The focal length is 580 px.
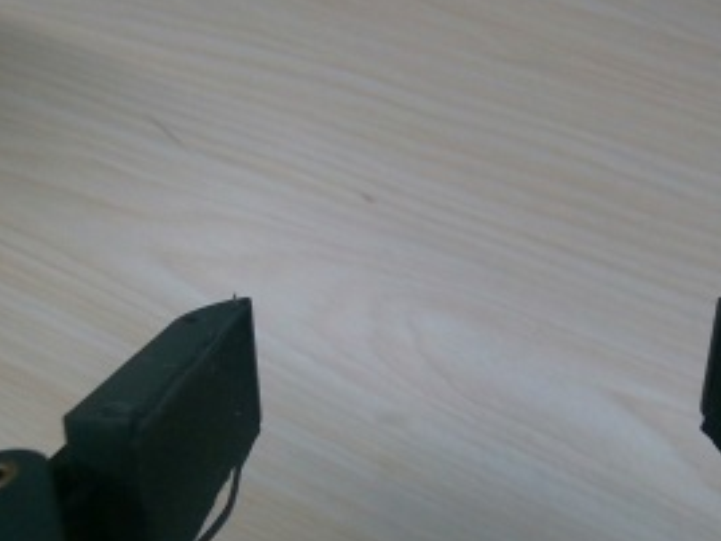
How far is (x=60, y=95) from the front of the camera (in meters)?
0.265

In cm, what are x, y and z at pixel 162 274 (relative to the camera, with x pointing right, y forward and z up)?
(-6.6, 20.7, -0.2)

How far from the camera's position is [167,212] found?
0.734 feet

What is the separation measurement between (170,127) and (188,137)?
0.011 m

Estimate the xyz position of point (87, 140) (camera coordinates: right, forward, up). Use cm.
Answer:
(-10.8, 24.8, 5.2)

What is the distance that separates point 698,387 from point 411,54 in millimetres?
196

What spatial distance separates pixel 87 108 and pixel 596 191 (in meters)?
0.214

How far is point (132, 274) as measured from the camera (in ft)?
0.679

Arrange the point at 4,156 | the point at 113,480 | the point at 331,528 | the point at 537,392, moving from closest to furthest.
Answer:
the point at 113,480, the point at 331,528, the point at 537,392, the point at 4,156

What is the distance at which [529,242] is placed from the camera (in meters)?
0.212

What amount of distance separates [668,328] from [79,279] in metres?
0.200

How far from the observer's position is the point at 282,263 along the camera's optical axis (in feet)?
0.684

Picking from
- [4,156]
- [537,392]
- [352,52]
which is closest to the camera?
[537,392]

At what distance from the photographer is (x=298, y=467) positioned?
0.165 meters

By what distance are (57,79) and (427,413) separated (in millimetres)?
220

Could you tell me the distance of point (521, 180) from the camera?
0.757 ft

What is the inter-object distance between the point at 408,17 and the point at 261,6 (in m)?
0.075

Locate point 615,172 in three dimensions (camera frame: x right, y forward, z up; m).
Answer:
(0.106, 0.233, 0.041)

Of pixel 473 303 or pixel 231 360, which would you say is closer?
pixel 231 360

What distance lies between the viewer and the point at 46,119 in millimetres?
256

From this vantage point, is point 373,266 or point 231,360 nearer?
point 231,360

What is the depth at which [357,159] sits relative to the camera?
0.239 m

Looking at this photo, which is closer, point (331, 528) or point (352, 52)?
point (331, 528)
